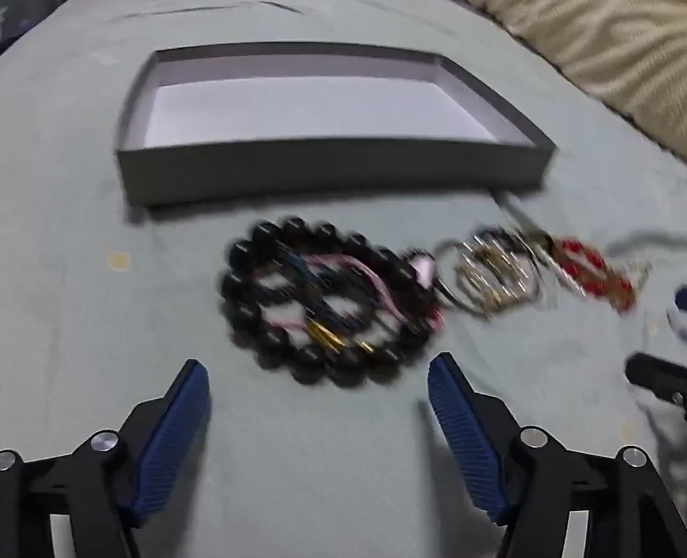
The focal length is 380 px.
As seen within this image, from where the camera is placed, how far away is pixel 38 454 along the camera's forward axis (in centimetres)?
9.5

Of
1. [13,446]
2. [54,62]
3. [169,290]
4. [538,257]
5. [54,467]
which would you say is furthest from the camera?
[54,62]

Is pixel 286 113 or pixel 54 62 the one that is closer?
pixel 286 113

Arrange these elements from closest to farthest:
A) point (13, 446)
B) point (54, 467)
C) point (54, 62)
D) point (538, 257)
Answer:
point (54, 467)
point (13, 446)
point (538, 257)
point (54, 62)

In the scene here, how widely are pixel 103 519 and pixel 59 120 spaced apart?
0.33 m

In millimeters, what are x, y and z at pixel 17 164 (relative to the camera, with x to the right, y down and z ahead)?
(-241, -84, 196)

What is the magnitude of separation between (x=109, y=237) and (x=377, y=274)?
0.13 metres

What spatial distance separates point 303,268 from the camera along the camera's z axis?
165 mm

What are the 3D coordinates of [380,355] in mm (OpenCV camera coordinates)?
(14, 29, 141)

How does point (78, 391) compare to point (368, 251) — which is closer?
point (78, 391)

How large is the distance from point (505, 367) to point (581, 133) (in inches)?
14.29

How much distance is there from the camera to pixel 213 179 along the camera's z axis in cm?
17.9

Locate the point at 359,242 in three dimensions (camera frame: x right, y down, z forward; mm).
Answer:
(7, -16, 170)

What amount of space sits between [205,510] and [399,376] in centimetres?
8.6

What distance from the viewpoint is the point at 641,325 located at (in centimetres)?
18.3

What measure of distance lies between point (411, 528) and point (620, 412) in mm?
120

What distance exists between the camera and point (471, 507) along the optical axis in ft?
0.37

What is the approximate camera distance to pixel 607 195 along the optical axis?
0.922 ft

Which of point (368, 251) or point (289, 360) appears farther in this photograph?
point (368, 251)

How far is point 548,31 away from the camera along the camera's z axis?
1.939 feet

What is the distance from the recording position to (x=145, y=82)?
236 millimetres

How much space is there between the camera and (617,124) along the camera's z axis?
45.8cm

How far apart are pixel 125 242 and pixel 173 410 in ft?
0.37
